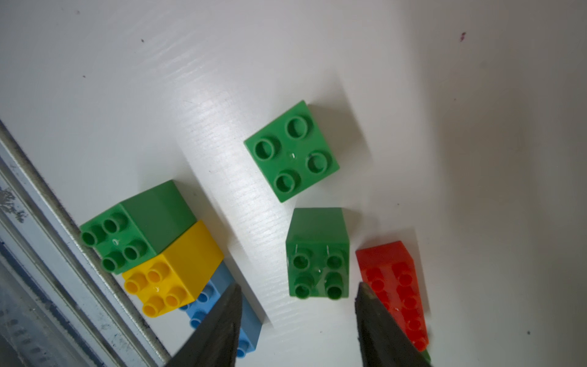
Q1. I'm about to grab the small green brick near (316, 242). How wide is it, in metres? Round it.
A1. Roughly 0.03 m.

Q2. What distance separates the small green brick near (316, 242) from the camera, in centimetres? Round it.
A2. Roughly 10 cm.

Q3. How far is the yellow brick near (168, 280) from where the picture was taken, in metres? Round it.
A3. Roughly 0.11 m.

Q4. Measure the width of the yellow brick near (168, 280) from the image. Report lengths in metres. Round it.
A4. Roughly 0.03 m.

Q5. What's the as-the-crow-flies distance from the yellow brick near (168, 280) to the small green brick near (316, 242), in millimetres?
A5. Roughly 86 mm.

